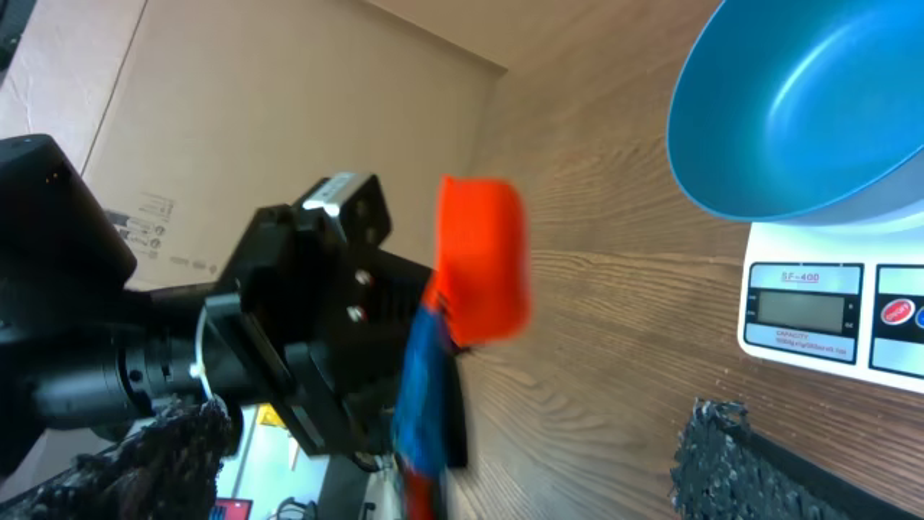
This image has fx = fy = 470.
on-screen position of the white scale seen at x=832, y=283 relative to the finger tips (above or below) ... above
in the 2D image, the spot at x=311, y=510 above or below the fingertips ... below
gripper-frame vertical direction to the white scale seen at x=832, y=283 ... down
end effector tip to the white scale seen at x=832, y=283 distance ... 11.0 in
